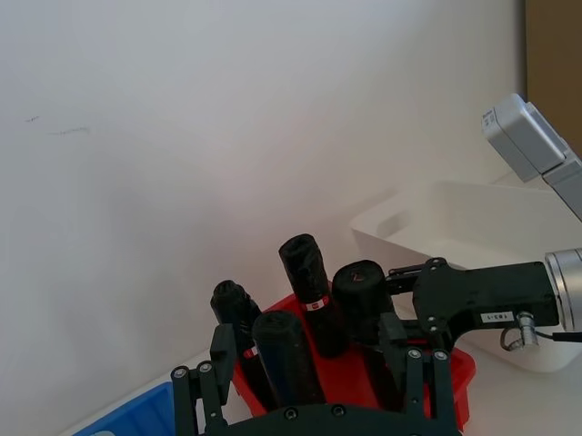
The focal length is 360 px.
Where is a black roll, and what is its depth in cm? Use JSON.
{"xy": [279, 336], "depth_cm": 27.3}
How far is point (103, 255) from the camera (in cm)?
44.8
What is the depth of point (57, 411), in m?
0.450
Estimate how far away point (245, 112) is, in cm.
50.7
